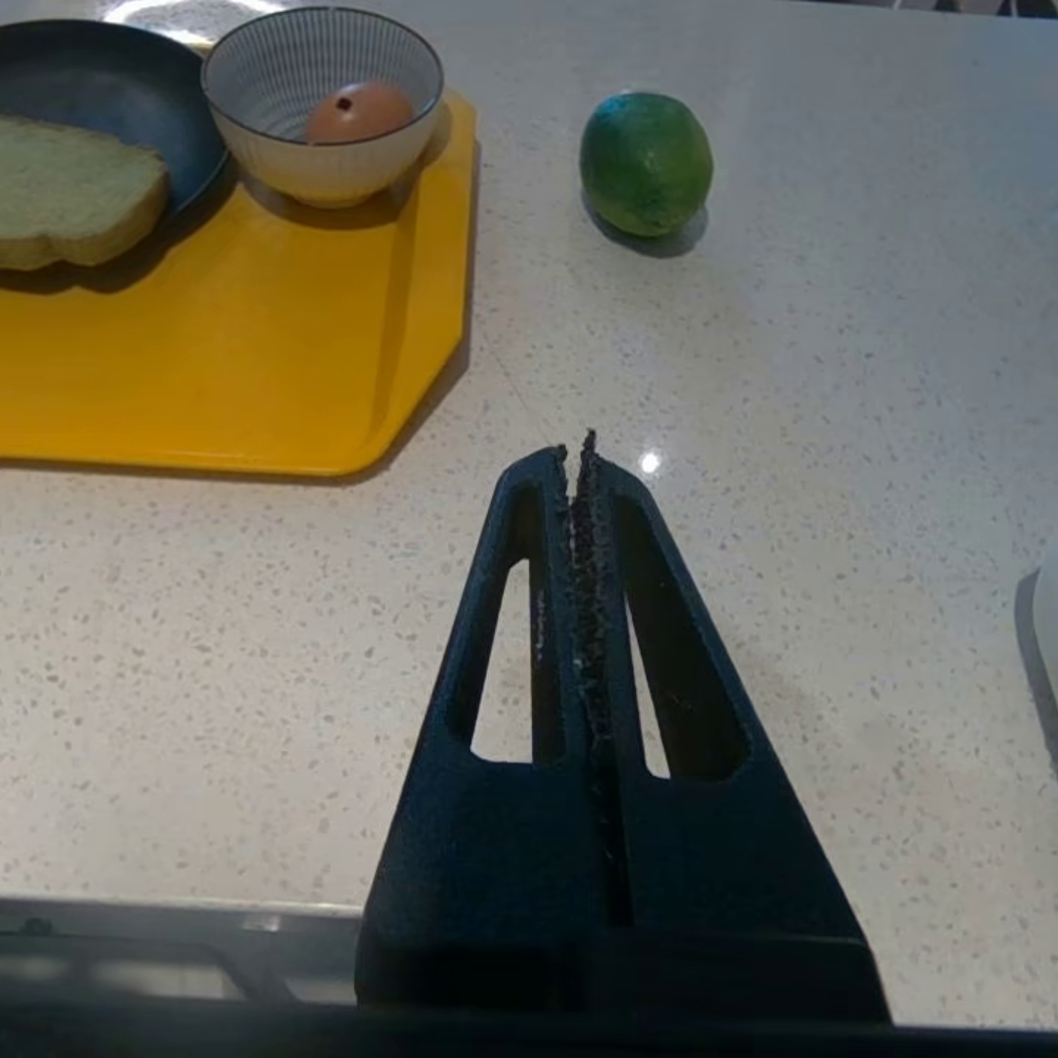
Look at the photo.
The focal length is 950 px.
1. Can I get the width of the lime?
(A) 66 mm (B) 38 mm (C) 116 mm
A
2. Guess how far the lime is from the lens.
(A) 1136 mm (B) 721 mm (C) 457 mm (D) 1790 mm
C
